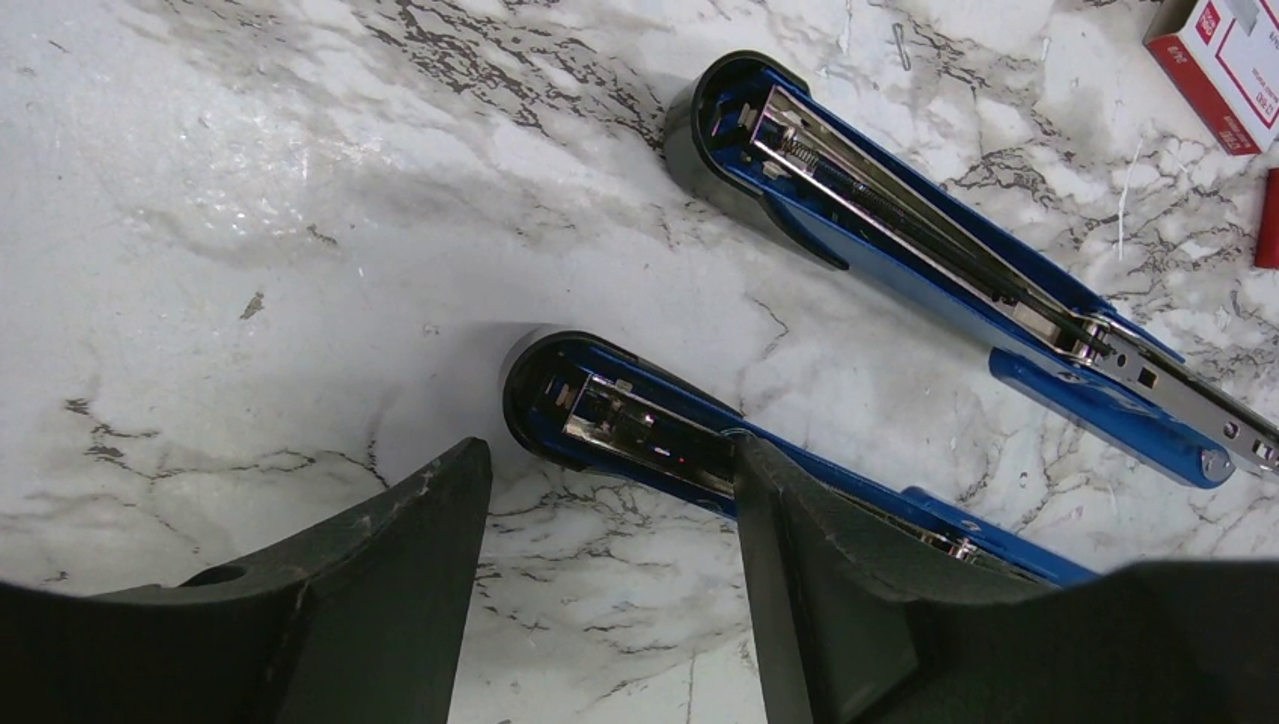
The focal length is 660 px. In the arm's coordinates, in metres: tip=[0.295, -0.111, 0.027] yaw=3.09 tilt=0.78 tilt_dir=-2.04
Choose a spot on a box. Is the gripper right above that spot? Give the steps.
Box: pixel (1210, 36)
Where the gripper would land: (613, 452)
Gap right in the image ≈ 0.204 m
Gap up in the image ≈ 0.114 m
Image right, in the arm's axes = (cos(yaw), sin(yaw)) = (cos(3.09), sin(3.09)) = (-0.999, 0.052)
Image up, in the arm's axes = (-sin(yaw), cos(yaw)) = (-0.052, -0.999)
Move = gap right × image right + gap up × image up = 0.204 × (-0.999, 0.052) + 0.114 × (-0.052, -0.999) = (-0.210, -0.103) m
Goal = tip + move = (0.295, -0.111) + (-0.210, -0.103) = (0.085, -0.214) m
Length of the move = √((-0.210)² + (-0.103)²) = 0.234 m
Lined up (within 0.02 m)? 0.234 ≥ 0.02, so no
